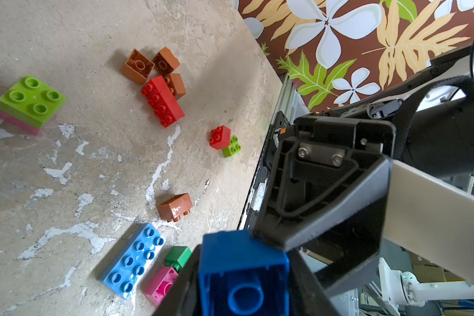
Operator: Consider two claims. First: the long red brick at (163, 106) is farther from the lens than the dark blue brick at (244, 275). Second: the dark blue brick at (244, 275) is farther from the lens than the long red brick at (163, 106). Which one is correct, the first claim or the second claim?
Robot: The first claim.
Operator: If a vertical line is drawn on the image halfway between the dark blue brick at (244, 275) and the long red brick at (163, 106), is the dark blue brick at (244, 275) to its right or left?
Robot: Right.
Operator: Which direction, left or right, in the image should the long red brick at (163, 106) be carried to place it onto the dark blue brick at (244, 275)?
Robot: Right.
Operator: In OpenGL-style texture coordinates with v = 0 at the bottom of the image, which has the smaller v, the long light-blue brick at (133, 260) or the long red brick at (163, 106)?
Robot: The long light-blue brick.
